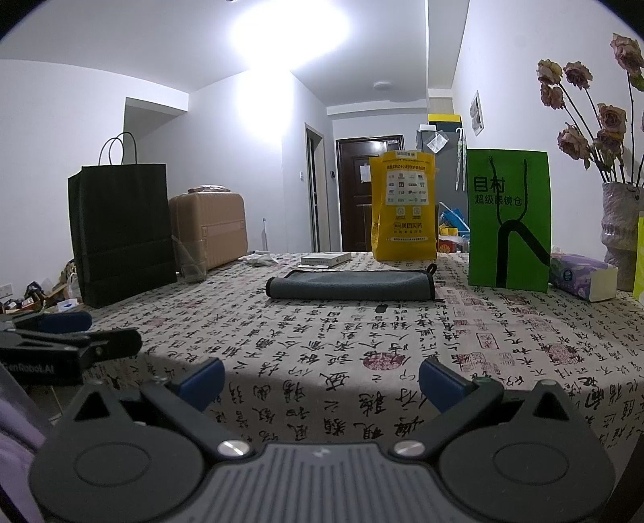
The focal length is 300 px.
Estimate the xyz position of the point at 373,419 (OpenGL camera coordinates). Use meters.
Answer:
(0.043, -0.113, -0.244)

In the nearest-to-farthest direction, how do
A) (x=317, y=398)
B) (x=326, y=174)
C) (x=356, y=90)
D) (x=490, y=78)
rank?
1. (x=317, y=398)
2. (x=490, y=78)
3. (x=356, y=90)
4. (x=326, y=174)

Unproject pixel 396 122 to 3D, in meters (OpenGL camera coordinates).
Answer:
(1.206, 2.812, -4.320)

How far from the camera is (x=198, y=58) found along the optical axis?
7.417ft

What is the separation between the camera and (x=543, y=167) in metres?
0.407

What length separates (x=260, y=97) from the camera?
2840mm

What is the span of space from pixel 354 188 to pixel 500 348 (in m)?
4.914

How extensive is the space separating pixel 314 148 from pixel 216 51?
7.178 feet

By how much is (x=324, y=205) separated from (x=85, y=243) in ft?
13.916

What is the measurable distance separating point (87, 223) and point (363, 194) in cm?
474.0

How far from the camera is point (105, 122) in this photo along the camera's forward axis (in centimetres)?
197.7

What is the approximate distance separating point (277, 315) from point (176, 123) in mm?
4005

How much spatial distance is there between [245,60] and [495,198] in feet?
11.095

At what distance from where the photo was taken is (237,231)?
0.957 metres

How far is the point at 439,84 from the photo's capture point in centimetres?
297.9

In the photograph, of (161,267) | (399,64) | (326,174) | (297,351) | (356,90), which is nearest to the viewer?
(297,351)

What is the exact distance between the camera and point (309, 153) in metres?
3.821

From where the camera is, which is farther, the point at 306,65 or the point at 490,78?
the point at 306,65

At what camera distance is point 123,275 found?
586 mm

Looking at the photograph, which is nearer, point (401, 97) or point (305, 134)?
point (305, 134)

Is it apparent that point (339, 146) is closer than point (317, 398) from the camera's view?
No

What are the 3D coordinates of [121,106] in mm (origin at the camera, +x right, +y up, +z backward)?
(-2090, 1896, -2105)

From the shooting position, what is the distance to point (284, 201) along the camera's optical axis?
10.205 ft
